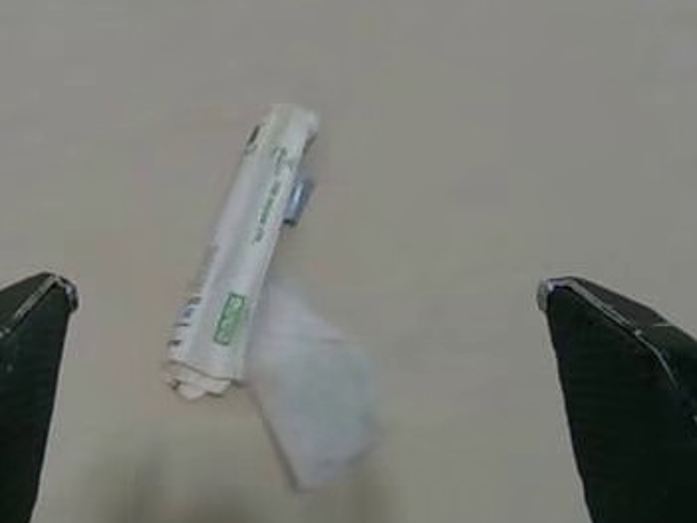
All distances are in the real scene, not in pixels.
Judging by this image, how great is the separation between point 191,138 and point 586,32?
221 mm

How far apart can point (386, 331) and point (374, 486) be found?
67 millimetres

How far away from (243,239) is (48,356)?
11.30 inches

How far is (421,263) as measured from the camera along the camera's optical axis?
1.260 feet

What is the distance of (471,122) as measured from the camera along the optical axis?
42.0cm

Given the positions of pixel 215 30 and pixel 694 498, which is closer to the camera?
pixel 694 498

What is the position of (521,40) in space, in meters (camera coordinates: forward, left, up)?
(0.443, -0.093, 0.121)

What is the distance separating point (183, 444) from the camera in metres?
0.351

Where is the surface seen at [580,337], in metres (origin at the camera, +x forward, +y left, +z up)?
(0.107, -0.029, -0.009)

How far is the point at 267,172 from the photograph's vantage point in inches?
15.93

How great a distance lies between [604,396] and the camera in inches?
3.91

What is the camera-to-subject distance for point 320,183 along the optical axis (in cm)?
40.9

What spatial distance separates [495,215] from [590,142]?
0.063 meters

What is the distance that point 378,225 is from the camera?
0.395 meters

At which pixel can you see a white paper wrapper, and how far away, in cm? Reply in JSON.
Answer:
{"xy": [245, 247], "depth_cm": 38.3}

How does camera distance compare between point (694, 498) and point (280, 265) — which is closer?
point (694, 498)

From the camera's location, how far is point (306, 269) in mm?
385
